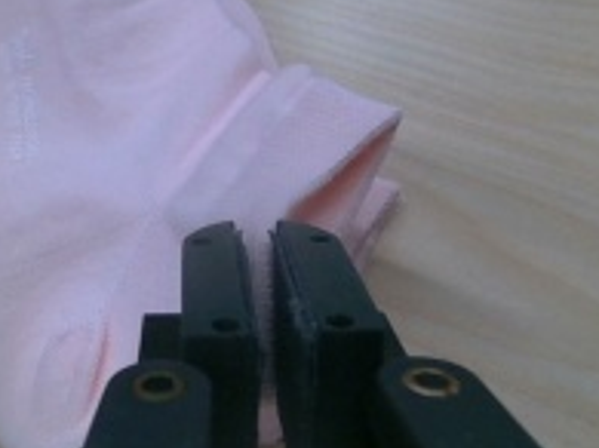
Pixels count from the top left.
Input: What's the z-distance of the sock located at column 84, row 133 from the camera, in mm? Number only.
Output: 157
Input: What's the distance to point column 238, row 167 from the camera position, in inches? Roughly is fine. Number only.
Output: 5
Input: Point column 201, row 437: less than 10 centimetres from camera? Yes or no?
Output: yes
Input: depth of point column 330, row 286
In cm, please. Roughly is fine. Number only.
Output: 8
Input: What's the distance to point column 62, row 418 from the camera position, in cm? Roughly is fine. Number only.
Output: 11
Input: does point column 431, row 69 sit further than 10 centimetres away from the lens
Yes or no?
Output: yes
